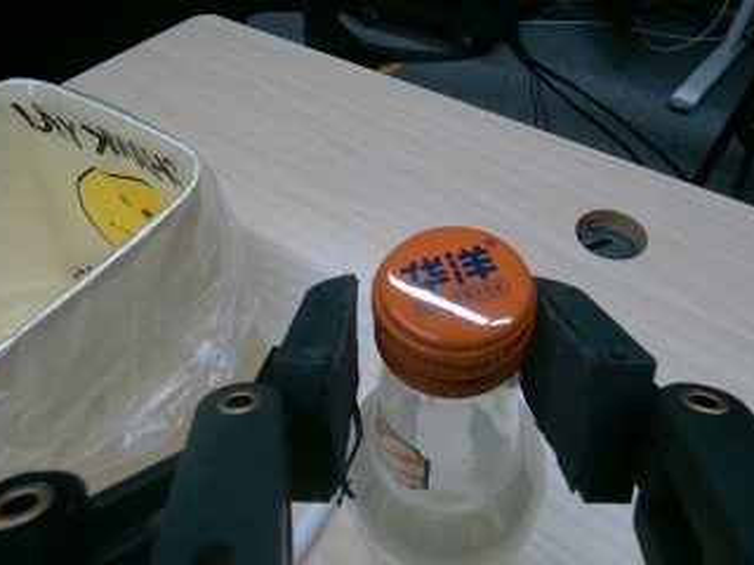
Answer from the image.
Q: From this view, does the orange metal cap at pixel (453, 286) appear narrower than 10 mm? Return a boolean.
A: false
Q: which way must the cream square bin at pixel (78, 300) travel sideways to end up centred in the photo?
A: right
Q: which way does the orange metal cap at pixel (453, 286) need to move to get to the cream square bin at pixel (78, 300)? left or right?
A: left
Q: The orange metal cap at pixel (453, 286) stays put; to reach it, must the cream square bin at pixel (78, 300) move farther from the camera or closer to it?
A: closer
